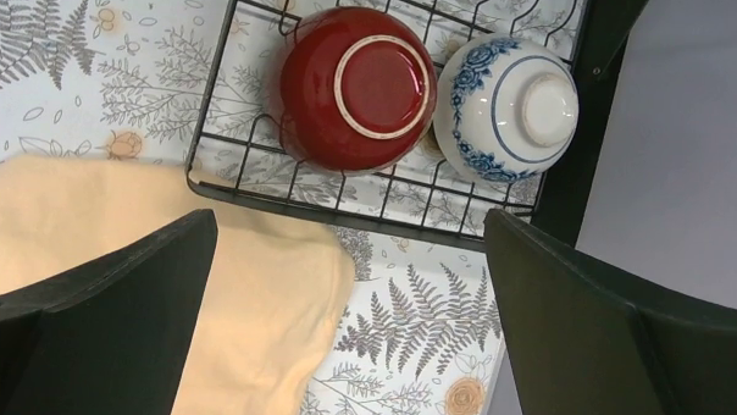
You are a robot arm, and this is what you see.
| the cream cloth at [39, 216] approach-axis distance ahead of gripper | 6.9 cm. |
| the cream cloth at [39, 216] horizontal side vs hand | Left. |
